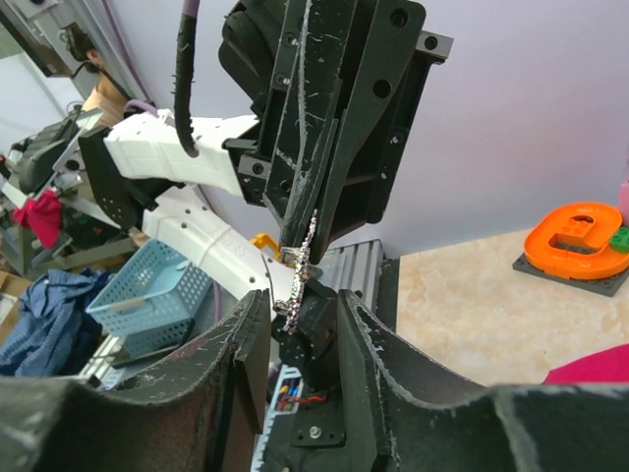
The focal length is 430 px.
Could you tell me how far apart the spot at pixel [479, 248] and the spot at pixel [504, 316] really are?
15 centimetres
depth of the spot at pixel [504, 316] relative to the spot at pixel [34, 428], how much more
51 centimetres
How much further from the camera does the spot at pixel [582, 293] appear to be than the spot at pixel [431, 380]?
45 centimetres
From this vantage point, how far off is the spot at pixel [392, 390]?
6 centimetres
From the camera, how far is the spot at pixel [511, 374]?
47 centimetres
